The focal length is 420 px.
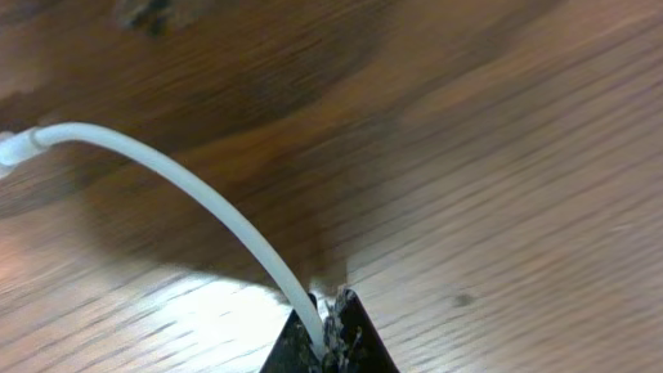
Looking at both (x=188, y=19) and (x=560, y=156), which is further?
(x=560, y=156)

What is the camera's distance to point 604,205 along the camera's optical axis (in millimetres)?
110

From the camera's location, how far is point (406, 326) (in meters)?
0.114

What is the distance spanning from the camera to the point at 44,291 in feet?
0.300

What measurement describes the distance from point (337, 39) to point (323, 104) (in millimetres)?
13

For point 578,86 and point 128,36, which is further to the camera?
point 578,86

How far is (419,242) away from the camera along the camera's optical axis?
104mm

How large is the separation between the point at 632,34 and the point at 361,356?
0.091 m

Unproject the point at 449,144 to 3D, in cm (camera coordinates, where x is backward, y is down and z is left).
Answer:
(-9.6, -1.0, -2.7)

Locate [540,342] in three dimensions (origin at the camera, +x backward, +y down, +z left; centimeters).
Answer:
(-12.6, 4.6, -6.2)

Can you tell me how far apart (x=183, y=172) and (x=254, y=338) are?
0.048 meters

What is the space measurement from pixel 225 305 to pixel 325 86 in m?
0.057

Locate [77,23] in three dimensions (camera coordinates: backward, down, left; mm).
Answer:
(-73, -29, 46)

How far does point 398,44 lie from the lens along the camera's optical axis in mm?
85

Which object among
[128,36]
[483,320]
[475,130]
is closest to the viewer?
[128,36]

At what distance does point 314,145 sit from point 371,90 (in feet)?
0.054

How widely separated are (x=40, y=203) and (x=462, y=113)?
0.092 m

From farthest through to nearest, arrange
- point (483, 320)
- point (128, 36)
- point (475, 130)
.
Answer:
point (483, 320) > point (475, 130) > point (128, 36)

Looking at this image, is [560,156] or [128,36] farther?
[560,156]

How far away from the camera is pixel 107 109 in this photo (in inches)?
3.12

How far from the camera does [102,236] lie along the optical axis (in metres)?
0.089

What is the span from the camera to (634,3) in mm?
91

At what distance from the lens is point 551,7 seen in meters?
0.088
